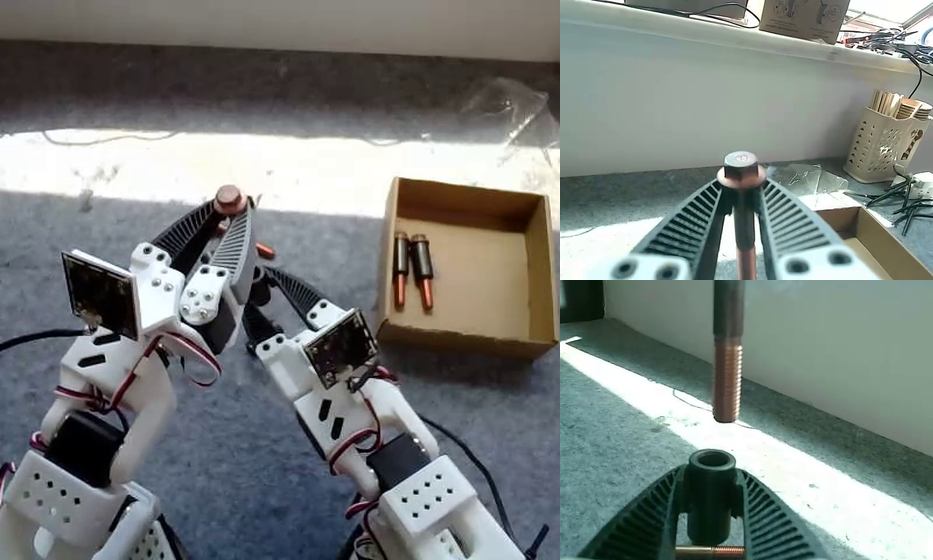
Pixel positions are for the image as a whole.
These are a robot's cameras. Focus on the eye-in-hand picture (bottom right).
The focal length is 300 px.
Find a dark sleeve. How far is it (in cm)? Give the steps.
Pixel: (711, 491)
Edge pixels: (710, 449), (710, 545)
Apparent span = 545 - 449 = 96 px
Actual span ~ 3.9 cm
Distance from the camera = focal length * actual span / apparent span = 300 * 3.9 / 96 = 12.2 cm
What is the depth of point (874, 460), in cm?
37.9
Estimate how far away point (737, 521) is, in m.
0.265
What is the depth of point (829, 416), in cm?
46.0
